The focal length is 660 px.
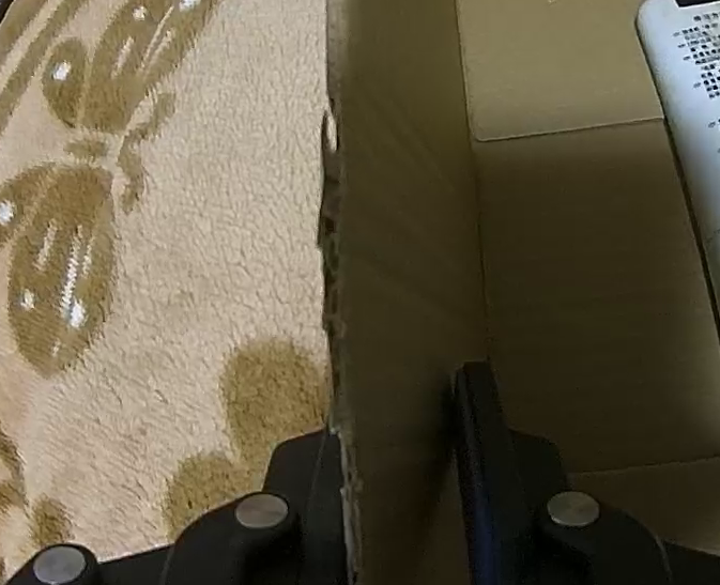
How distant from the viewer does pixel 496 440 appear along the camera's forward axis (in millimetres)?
96

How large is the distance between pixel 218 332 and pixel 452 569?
0.427ft

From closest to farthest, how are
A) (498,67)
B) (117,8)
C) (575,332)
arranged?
(575,332)
(498,67)
(117,8)

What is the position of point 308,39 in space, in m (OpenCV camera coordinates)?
(-0.020, -0.094, 0.234)

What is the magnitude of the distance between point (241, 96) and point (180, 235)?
57 millimetres

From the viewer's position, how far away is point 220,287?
226 mm

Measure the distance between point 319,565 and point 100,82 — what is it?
268 millimetres

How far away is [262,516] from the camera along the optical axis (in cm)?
8.2

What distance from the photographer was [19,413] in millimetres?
259

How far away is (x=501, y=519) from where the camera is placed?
8.1 centimetres

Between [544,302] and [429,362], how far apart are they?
0.232 feet

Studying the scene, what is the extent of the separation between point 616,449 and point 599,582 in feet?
0.34

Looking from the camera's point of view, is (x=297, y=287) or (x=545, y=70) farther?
(x=297, y=287)

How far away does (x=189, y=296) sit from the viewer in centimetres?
23.1

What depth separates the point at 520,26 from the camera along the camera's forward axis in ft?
0.64

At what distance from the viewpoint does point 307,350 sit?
0.682ft

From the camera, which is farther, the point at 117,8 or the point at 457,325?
the point at 117,8

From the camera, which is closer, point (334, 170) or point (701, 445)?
point (334, 170)

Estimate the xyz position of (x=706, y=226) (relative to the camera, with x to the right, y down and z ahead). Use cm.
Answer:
(9.0, -1.6, 15.5)

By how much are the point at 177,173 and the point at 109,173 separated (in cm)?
4.0

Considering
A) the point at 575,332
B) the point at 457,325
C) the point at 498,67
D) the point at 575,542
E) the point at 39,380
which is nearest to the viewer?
the point at 575,542

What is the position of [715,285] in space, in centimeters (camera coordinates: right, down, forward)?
(9.1, 0.0, 15.4)

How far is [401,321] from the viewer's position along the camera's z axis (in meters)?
0.11
